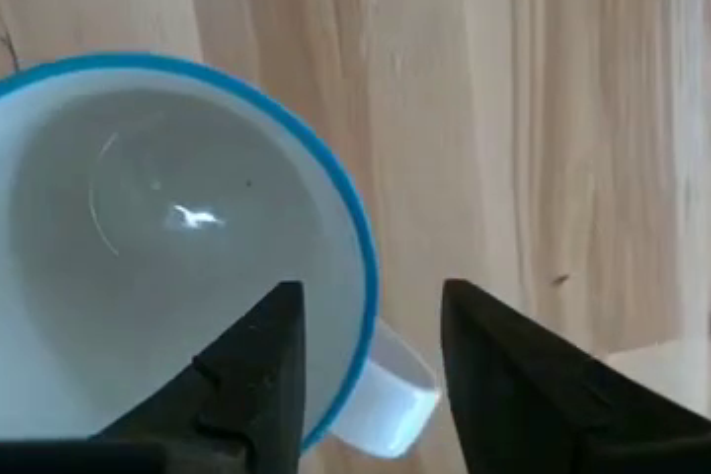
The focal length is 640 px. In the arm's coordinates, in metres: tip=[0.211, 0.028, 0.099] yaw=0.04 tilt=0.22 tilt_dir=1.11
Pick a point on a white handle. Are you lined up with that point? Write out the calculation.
White handle: at (390, 407)
Spot straight below the gripper: (315, 200)
Error right in the image ≈ 0.007 m
Error up in the image ≈ -0.028 m
Image right, in the arm's axes = (cos(yaw), sin(yaw)) = (cos(0.04), sin(0.04)) = (0.999, 0.040)
Image up, in the arm's axes = (-sin(yaw), cos(yaw)) = (-0.040, 0.999)
Move = error right × image right + error up × image up = 0.007 × (0.999, 0.040) + (-0.028) × (-0.040, 0.999) = (0.008, -0.028) m
Goal = tip + move = (0.211, 0.028) + (0.008, -0.028) = (0.219, 0.000) m
Length of the move = √(0.008² + (-0.028)²) = 0.029 m
Lined up (within 0.02 m)? 0.029 ≥ 0.02, so no
